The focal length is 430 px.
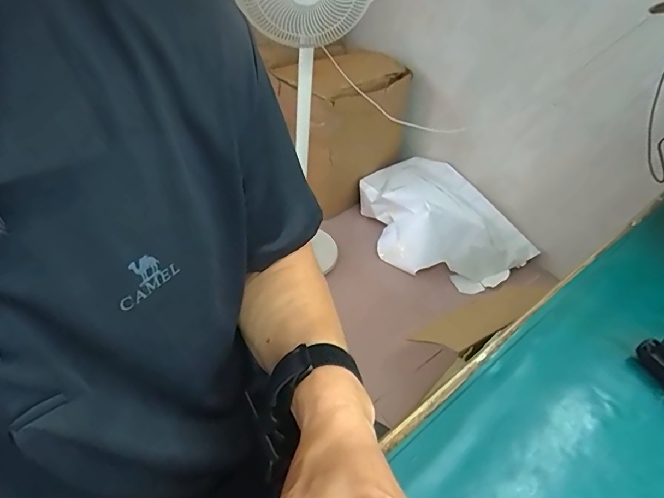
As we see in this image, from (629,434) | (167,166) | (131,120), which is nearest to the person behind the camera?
(131,120)

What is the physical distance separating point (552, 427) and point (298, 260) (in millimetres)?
250

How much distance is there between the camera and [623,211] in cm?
133.9

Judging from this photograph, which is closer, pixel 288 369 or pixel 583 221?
pixel 288 369

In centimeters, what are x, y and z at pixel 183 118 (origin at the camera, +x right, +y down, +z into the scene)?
(-7.9, -6.9, 23.0)

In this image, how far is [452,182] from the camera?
172.3 centimetres

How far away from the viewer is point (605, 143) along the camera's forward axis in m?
1.315

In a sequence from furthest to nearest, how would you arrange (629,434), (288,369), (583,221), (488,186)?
(488,186) → (583,221) → (629,434) → (288,369)

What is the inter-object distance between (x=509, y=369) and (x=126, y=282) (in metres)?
0.328

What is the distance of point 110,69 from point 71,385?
15.6 cm

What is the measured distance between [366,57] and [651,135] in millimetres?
980

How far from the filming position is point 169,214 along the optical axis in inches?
9.34

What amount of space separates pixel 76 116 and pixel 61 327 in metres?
0.097

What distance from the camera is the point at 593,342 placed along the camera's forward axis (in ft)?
1.405

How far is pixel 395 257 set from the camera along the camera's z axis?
159.0 centimetres

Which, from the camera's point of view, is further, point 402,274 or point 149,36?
point 402,274

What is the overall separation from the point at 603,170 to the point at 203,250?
1469mm

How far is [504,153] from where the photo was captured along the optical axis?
1762 millimetres

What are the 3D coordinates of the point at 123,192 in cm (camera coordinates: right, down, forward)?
(-10.1, -2.7, 20.9)

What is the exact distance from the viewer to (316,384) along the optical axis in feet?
0.962

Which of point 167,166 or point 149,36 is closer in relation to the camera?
point 149,36

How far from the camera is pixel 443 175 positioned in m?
1.746

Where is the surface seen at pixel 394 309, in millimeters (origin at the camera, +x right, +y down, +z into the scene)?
(235, 229, 1632)
